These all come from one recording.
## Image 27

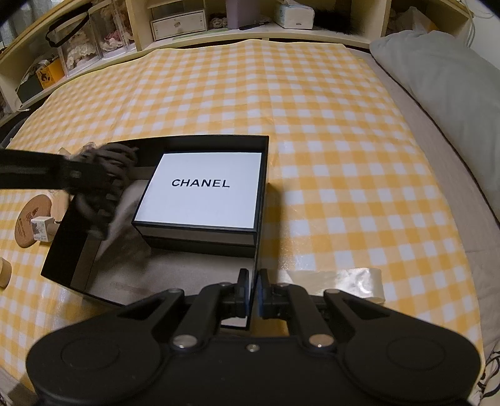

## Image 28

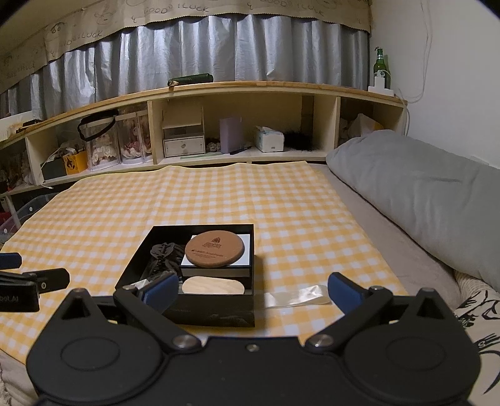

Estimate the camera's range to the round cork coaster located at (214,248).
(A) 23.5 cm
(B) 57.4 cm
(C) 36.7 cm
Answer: C
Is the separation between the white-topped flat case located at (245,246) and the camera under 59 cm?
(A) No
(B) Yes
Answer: B
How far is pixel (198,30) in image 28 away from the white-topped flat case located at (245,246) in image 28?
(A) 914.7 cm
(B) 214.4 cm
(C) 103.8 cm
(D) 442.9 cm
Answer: C
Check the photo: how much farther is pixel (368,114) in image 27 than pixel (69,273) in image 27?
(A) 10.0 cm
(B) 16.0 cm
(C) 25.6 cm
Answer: B
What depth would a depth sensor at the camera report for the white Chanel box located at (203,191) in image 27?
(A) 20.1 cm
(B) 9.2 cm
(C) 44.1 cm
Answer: A
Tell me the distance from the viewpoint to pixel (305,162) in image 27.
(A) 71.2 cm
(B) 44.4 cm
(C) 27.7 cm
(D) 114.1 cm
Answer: C
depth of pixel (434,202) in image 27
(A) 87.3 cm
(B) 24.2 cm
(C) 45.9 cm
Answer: B
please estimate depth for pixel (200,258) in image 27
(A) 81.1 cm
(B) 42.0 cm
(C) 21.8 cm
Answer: C
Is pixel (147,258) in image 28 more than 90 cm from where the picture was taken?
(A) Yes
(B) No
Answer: B
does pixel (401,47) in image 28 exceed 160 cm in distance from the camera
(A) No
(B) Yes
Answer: A
